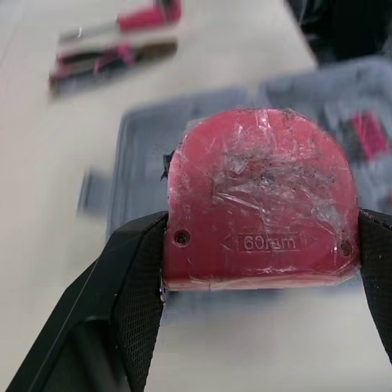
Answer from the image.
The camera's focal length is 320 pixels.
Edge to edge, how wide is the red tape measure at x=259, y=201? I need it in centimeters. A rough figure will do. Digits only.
6
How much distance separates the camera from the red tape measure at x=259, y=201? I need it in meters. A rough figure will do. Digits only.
0.09
